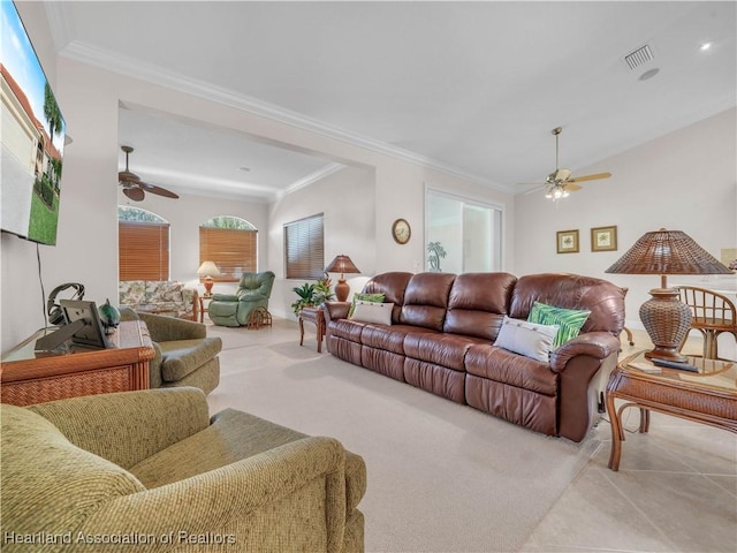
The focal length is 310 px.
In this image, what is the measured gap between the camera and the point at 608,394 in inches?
65.8

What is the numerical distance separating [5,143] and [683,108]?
6.81 metres

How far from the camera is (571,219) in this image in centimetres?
608

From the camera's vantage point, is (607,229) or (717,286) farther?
(607,229)

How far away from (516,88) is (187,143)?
165 inches

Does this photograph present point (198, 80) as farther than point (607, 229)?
No

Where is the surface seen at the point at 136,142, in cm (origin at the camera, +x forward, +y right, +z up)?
(422, -312, 180)

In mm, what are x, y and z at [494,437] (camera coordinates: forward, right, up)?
(1979, 794, -1012)

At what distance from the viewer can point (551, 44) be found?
9.39 feet

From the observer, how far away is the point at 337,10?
2307mm

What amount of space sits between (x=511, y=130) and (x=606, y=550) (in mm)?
4620

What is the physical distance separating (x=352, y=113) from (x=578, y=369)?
3370 mm

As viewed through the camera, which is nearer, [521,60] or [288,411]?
[288,411]

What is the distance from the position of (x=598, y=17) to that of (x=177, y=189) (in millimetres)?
6842

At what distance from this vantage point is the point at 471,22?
2.50 m

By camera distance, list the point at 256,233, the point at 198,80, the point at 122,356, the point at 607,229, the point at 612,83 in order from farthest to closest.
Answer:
the point at 256,233, the point at 607,229, the point at 612,83, the point at 198,80, the point at 122,356

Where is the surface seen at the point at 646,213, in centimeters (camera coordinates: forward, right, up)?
(518, 458, 103)

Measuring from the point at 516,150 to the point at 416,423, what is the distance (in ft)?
15.3

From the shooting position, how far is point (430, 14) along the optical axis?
2393mm

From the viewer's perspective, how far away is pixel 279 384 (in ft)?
9.39

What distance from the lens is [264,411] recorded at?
7.60 feet

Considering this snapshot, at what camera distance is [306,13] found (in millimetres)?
2301

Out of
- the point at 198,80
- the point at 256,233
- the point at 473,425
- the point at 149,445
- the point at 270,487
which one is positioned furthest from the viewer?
the point at 256,233
